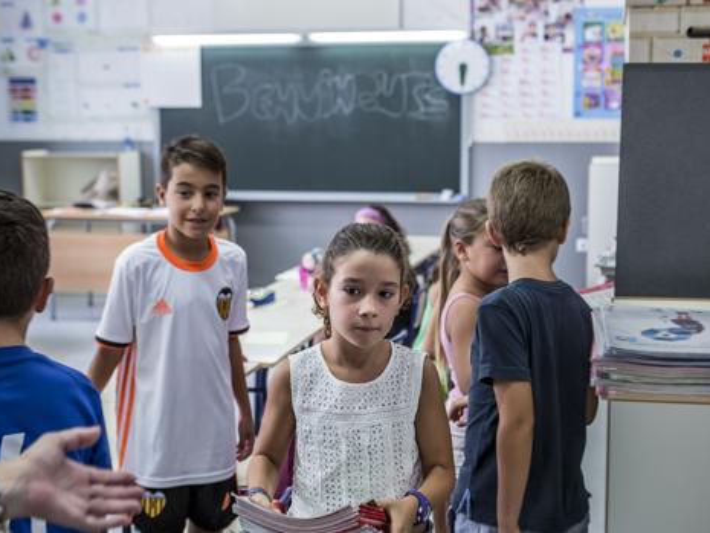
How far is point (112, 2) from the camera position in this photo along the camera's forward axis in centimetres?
772

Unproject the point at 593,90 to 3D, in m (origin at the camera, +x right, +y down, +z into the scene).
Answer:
(1.66, -1.23, 6.99)

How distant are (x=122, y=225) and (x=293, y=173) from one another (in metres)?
1.43

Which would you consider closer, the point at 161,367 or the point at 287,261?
the point at 161,367

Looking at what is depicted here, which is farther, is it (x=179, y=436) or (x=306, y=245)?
(x=306, y=245)

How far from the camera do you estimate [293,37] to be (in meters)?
7.14

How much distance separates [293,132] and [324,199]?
1.79 ft

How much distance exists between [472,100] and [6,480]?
6353mm

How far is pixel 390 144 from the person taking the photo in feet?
23.8

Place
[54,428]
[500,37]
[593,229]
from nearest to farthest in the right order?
[54,428] → [593,229] → [500,37]

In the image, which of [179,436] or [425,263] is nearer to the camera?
[179,436]

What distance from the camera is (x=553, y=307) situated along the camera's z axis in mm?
1821

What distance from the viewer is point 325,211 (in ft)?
24.6

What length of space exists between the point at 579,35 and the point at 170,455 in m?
5.40

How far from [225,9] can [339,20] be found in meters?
0.85

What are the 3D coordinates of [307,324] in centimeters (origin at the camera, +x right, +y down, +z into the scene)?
(-18, 23, 387)

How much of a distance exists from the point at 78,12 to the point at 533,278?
22.2ft

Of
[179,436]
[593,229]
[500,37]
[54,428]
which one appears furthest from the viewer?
[500,37]

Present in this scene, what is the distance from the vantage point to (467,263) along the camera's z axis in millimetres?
2521

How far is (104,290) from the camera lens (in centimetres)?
719

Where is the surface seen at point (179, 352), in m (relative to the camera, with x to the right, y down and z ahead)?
(-0.42, 0.21, 2.39)

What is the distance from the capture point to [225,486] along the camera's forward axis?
8.08 ft

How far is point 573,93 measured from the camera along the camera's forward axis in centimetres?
703
